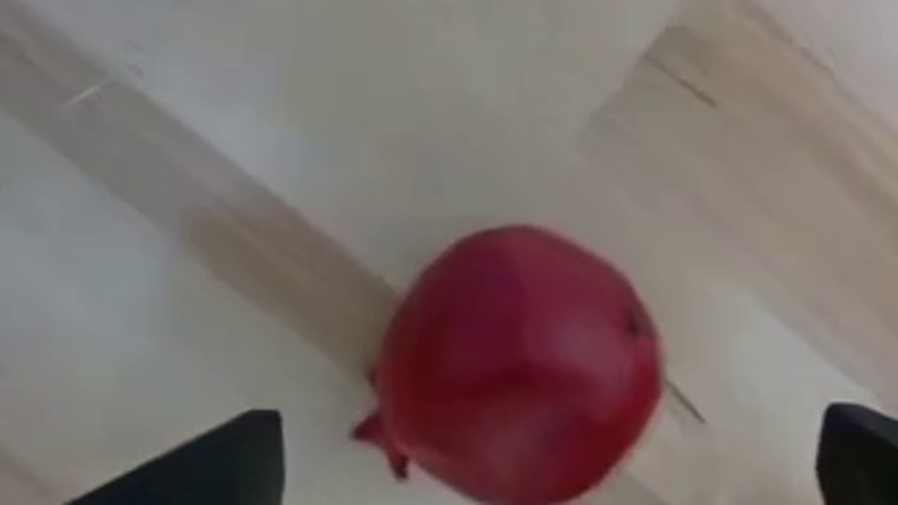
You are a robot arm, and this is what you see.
<question>Compute the depth of the dark red pomegranate-like fruit @ (516, 376) in camera coordinates. Report lengths in millimeters. Number only.</question>
<answer>128</answer>
<question>Looking at the image, how far left or right of the fingertips is the dark red pomegranate-like fruit @ (516, 376), in millimeters? Number only. Count right as positive.</question>
<answer>-7</answer>
